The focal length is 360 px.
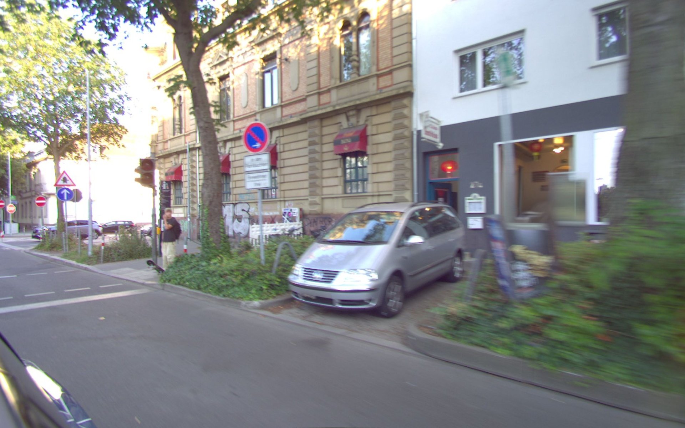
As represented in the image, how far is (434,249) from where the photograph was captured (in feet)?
20.9

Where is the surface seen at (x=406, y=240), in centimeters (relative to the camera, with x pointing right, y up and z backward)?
(113, -43, -577)

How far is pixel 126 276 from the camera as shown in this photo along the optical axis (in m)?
9.83

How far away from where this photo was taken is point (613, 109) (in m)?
8.10

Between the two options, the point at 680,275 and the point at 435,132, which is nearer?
the point at 680,275

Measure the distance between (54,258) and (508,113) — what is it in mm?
16858

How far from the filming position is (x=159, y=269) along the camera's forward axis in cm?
955

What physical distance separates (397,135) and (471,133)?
7.48 ft

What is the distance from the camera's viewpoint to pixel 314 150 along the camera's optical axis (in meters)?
13.7

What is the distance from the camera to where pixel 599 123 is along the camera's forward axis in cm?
820

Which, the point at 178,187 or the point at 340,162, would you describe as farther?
the point at 178,187

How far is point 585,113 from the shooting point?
330 inches

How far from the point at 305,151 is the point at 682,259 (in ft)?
41.1

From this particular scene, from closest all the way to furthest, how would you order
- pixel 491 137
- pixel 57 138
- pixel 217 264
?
1. pixel 217 264
2. pixel 491 137
3. pixel 57 138

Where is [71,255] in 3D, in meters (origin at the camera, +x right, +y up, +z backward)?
(-10.97, -1.71, -14.70)

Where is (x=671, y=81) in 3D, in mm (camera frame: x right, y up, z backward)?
(2885, 1100, -3066)

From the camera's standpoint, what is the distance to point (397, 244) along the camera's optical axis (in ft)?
18.0

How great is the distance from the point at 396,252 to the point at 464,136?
6196 millimetres

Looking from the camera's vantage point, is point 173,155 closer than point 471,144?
No

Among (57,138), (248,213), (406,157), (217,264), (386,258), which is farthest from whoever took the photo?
(57,138)

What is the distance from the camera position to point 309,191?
13.8 meters

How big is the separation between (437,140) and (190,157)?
1435 cm

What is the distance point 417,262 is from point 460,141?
5753 mm
